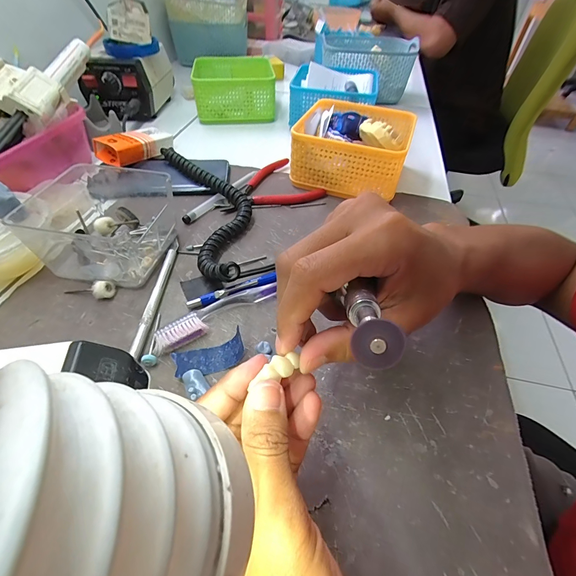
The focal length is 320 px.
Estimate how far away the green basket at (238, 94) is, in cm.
53.6
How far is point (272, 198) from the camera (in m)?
0.370
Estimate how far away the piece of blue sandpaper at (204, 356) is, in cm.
22.8
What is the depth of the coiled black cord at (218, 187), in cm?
33.8
